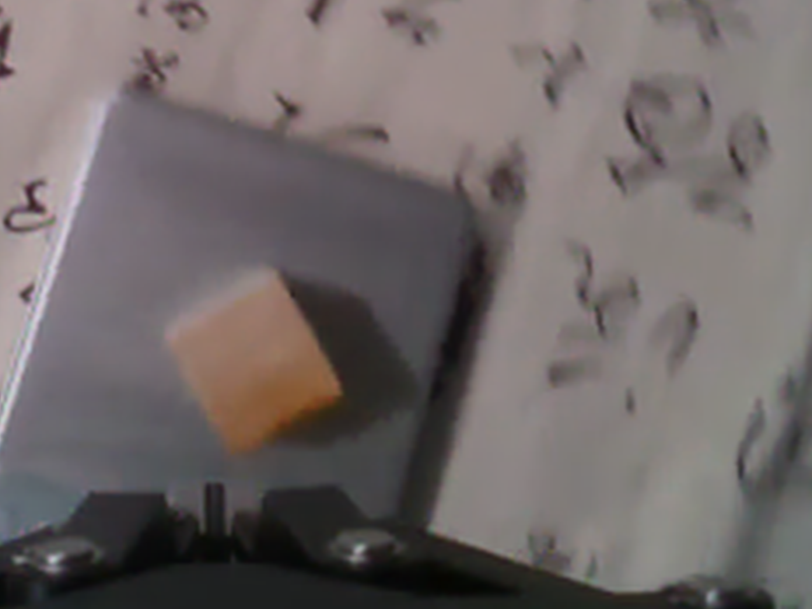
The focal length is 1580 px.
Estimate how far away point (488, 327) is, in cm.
41.7
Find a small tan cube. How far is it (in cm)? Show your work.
Location: (246, 348)
Edges: (217, 298), (289, 429)
Size in the image = √((289 - 217)² + (429 - 298)²) = 149 px
Physical size ≈ 3.5 cm
Distance from the camera = focal length · physical size / size in the image = 1580 · 3.5 / 149 = 37.1 cm
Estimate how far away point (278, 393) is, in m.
0.367
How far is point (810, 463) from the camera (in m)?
0.419
